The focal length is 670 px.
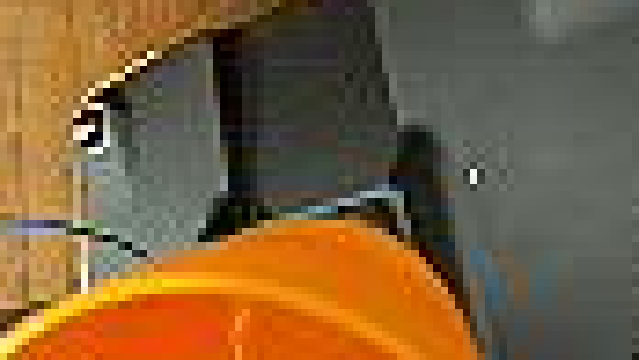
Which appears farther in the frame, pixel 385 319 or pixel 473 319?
pixel 473 319

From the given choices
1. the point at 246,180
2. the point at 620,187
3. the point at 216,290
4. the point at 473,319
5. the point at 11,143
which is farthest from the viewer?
the point at 11,143

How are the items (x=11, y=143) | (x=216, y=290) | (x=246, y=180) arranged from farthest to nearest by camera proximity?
(x=11, y=143)
(x=246, y=180)
(x=216, y=290)

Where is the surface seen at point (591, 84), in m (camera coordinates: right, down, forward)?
(0.195, -0.069, 0.461)

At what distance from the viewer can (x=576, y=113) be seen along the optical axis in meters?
0.465

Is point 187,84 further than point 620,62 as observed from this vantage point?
Yes

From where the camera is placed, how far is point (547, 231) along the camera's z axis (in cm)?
46.9

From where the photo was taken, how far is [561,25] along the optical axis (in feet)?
1.560

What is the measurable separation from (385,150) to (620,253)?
21.3 centimetres

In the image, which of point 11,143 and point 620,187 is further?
point 11,143

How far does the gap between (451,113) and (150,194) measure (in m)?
0.344

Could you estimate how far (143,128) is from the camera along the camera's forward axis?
2.379 feet

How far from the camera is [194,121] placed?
681mm

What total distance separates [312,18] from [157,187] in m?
0.236

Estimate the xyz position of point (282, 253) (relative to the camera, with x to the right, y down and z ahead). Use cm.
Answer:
(-0.7, 1.5, 14.1)

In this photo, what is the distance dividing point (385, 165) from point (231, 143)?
17.2 cm

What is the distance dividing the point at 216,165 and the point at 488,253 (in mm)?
287

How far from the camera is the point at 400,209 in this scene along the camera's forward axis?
493 mm

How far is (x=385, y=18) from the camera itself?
560 mm

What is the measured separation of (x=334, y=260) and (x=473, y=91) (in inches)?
15.55

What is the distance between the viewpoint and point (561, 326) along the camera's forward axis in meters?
0.458

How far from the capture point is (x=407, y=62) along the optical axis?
1.784ft

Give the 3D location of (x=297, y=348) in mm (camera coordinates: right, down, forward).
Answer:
(-6, 45, 182)
